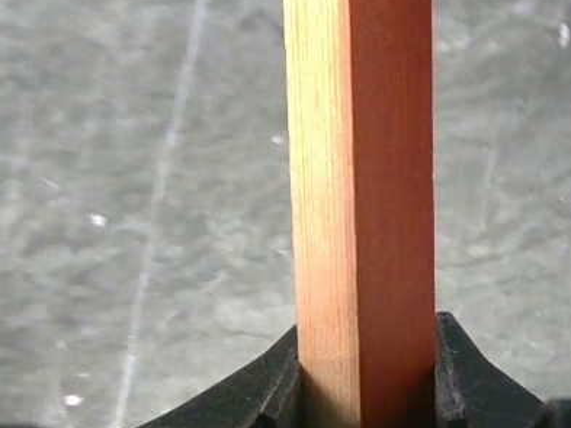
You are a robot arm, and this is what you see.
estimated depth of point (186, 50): 29.8cm
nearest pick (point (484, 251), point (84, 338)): point (484, 251)
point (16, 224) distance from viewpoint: 33.8cm
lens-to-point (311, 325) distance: 10.2cm
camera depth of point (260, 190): 29.3cm
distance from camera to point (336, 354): 9.9cm
